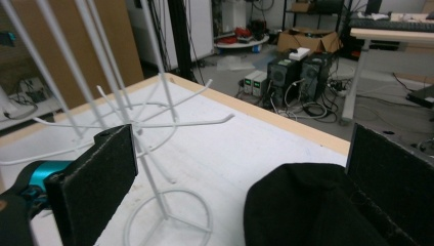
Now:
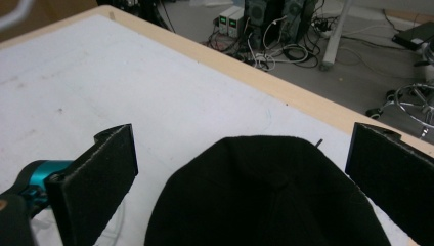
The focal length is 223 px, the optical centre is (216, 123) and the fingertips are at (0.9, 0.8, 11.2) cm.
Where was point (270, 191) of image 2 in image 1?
[325, 191]
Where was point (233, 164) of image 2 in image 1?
[294, 179]
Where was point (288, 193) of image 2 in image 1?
[337, 191]
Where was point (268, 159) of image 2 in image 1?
[318, 176]
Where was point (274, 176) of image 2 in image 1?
[326, 183]
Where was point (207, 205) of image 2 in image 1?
[280, 203]
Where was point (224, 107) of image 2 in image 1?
[273, 147]
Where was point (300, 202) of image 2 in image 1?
[345, 197]
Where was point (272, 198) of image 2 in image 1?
[327, 194]
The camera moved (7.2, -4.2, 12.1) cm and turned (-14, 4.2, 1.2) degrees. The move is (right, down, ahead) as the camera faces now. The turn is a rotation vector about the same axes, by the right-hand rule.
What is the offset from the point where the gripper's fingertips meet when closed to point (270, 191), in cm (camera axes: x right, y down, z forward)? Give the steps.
Same point in image 1: (325, 191)
Lens distortion: small
Corrected for the turn = (325, 191) rotated by (14, -4.2, -1.2) degrees = (302, 131)
Parallax in y = 131 − 191 = -60 px
Pixels from centre = 131 − 123 = 8 px
Depth = (focal length × move down − pixels from centre × move ahead) / parallax = (223 × (-4.2) − 8 × 12.1) / (-60) = (-936.6 − 96.8) / (-60) = -1033.4 / (-60) = 17.2 cm
Right of the camera = (x − centre x) × depth / focal length = (270 − 216) × 17.2 / 223 = 4.2 cm
Down from the camera = (y − centre y) × depth / focal length = (191 − 123) × 17.2 / 223 = 5.2 cm
From the fingertips = (right, down, depth) − fingertips = (4.2, 5.2, 17.2) − (0.9, 0.8, 11.2) = (3.3, 4.4, 6.0) cm
Is that point where the fingertips would close? no
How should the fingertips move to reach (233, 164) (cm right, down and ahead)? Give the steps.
Same point in image 1: (294, 179)
Lens distortion: small
Corrected for the turn = (294, 179) rotated by (14, -4.2, -1.2) degrees = (275, 121)
Parallax in y = 121 − 164 = -43 px
Pixels from centre = 121 − 123 = -2 px
Depth = (focal length × move down − pixels from centre × move ahead) / parallax = (223 × (-4.2) − (-2) × 12.1) / (-43) = (-936.6 − (-24.2)) / (-43) = -912.4 / (-43) = 21.2 cm
Right of the camera = (x − centre x) × depth / focal length = (233 − 216) × 21.2 / 223 = 1.6 cm
Down from the camera = (y − centre y) × depth / focal length = (164 − 123) × 21.2 / 223 = 3.9 cm
From the fingertips = (right, down, depth) − fingertips = (1.6, 3.9, 21.2) − (0.9, 0.8, 11.2) = (0.7, 3.1, 10.0) cm
Is that point where the fingertips would close? no
